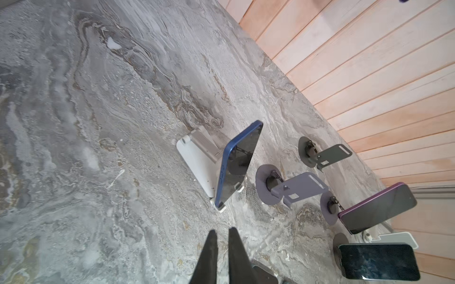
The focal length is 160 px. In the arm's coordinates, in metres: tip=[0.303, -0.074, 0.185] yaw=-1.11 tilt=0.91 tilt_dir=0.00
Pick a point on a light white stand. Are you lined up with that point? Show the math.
Light white stand: at (194, 160)
Spot straight below the gripper: (163, 218)
Error right in the picture ≈ 0.041 m
Error up in the picture ≈ 0.085 m
Picture right, in the arm's axes = (cos(yaw), sin(yaw)) = (cos(-1.11), sin(-1.11)) = (0.445, -0.896)
Picture up, in the arm's axes = (-sin(yaw), cos(yaw)) = (0.896, 0.445)
Move = error right * picture right + error up * picture up = 0.041 * (0.445, -0.896) + 0.085 * (0.896, 0.445) = (0.094, 0.001) m
Goal = tip + move = (0.303, -0.074) + (0.094, 0.001) = (0.397, -0.073) m
Length of the move = sqrt(0.094^2 + 0.001^2) = 0.094 m
Lined up (within 0.02 m)? 0.094 >= 0.02, so no
